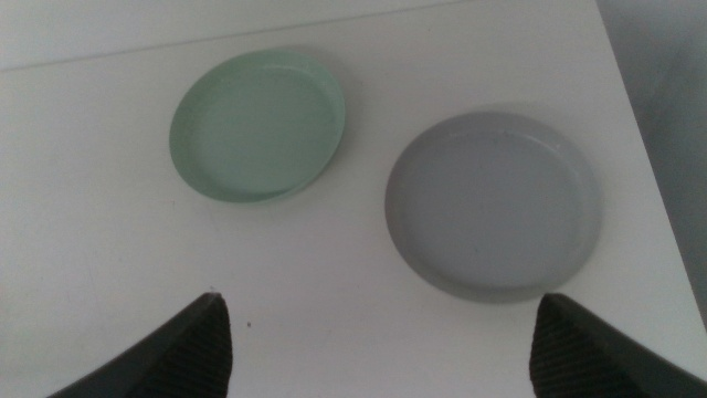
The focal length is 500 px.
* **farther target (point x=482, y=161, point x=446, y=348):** Point x=482, y=161
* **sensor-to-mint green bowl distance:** 54.7 cm
